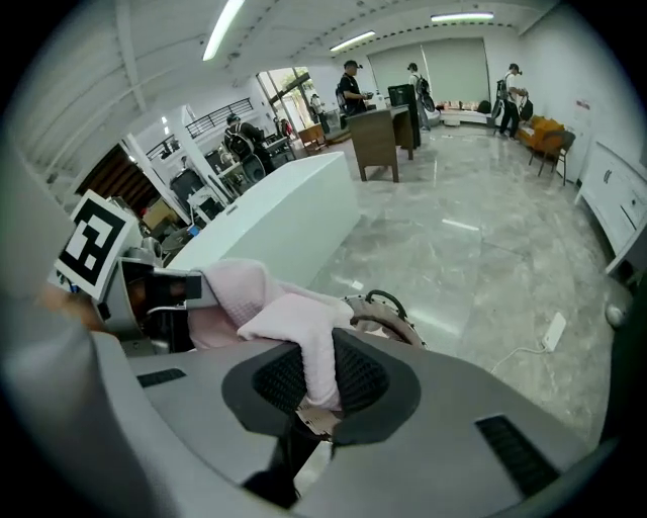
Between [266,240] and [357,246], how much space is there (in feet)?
2.109

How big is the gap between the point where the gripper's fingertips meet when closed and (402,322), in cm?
33.5

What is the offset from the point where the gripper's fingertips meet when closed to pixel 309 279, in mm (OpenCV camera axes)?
(-91, 119, 889)

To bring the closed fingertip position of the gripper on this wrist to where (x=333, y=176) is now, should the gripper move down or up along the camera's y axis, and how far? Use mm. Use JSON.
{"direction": "up", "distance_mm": 540}

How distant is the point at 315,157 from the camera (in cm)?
109.8

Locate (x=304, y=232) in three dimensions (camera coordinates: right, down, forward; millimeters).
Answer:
(-113, -122, 860)

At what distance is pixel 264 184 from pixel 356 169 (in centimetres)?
147.0

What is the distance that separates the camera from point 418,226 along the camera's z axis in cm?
100.4

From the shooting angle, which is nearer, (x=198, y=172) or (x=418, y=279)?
(x=418, y=279)

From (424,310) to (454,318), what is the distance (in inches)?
6.10

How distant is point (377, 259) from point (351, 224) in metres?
0.390

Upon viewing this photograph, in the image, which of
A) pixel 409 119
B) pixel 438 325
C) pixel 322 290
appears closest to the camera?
pixel 438 325

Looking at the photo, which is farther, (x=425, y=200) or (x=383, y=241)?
(x=425, y=200)

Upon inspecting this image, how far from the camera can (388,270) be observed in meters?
0.870

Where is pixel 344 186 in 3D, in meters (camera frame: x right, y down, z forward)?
(0.136, -0.467, 1.016)

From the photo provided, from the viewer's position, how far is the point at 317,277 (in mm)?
1022

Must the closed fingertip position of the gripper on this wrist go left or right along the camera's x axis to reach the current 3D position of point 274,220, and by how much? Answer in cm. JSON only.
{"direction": "left", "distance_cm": 23.0}

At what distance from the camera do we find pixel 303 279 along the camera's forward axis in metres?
0.954

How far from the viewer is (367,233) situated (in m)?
1.136

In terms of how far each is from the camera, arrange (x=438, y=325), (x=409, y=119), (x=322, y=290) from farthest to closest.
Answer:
(x=409, y=119) → (x=322, y=290) → (x=438, y=325)

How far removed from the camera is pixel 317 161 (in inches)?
41.79

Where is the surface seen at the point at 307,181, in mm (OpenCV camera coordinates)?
(-91, -387, 778)

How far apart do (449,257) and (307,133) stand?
4296 mm

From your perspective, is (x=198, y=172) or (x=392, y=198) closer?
(x=392, y=198)

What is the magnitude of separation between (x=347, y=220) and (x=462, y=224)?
858mm

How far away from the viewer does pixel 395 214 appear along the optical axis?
115.9 centimetres

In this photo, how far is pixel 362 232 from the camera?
115.9 cm
